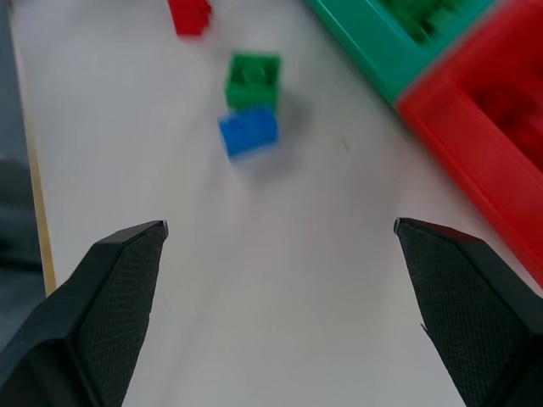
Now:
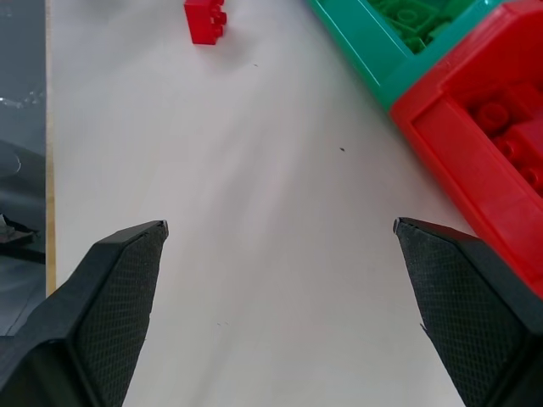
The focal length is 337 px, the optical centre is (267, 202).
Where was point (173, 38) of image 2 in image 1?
[155, 31]
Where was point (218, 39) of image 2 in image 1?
[203, 28]
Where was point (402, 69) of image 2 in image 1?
[406, 60]
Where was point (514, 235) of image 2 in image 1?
[528, 225]
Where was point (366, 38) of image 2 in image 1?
[366, 28]
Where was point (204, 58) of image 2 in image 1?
[190, 50]
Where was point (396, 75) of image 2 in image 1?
[400, 66]
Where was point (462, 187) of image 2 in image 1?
[474, 179]
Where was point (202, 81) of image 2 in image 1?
[192, 78]
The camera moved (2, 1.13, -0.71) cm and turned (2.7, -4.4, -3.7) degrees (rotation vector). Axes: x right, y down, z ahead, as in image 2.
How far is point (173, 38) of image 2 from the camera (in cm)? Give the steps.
Match in image 1: (155, 31)
Lens distortion: small
With the camera's turn undone = (155, 31) rotated by (-2.7, 4.4, 3.7) degrees = (195, 48)
Parallax in x = 195 − 173 = 22 px
Pixels from centre = 195 − 267 = -72 px
Depth = (focal length × move right − pixels from centre × move ahead) / parallax = (337 × 2 − (-72) × (-0.71)) / 22 = (674 − 51.12) / 22 = 622.88 / 22 = 28.3 cm
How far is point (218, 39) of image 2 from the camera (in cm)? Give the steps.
Match in image 1: (203, 28)
Lens distortion: small
With the camera's turn undone = (203, 28) rotated by (-2.7, 4.4, 3.7) degrees = (241, 46)
Parallax in x = 241 − 218 = 23 px
Pixels from centre = 241 − 267 = -26 px
Depth = (focal length × move right − pixels from centre × move ahead) / parallax = (337 × 2 − (-26) × (-0.71)) / 23 = (674 − 18.46) / 23 = 655.54 / 23 = 28.5 cm
